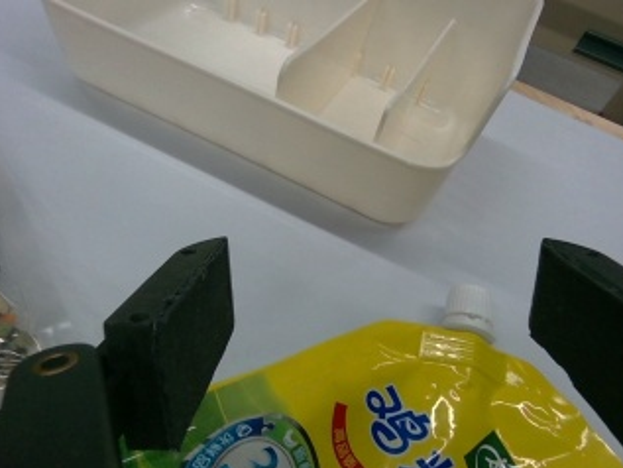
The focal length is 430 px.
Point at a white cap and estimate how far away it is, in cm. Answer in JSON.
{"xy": [468, 317], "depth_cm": 17.1}
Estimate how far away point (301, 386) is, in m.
0.141
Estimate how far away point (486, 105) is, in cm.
19.7
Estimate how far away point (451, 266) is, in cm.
21.3
